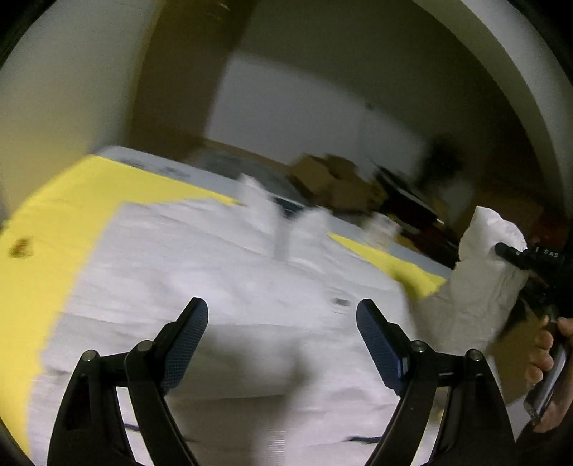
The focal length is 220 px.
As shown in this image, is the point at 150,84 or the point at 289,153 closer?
the point at 150,84

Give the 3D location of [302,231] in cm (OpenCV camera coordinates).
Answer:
(4.3, -1.8, 43.5)

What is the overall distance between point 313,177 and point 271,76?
2.679ft

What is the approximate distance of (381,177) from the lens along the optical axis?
1482mm

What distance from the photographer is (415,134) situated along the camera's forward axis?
4.638 feet

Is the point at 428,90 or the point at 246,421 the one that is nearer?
the point at 246,421

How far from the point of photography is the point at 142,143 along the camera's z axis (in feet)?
2.443

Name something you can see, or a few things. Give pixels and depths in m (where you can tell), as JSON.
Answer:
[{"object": "large white quilted jacket", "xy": [222, 272]}, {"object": "grey-edged table", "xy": [150, 165], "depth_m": 0.512}, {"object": "yellow cloth", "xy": [53, 222]}]

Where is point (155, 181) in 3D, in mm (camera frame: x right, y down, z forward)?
(-299, -142, 464)

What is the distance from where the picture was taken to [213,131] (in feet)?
4.988

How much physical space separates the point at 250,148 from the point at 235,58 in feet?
2.400

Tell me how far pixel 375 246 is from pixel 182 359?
0.597m

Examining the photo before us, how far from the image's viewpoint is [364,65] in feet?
3.716

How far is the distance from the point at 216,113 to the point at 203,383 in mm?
1701

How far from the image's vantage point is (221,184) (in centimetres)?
55.8

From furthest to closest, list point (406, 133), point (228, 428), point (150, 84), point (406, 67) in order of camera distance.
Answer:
point (406, 133)
point (406, 67)
point (150, 84)
point (228, 428)

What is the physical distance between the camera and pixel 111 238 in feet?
0.883

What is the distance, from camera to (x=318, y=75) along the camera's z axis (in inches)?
48.28
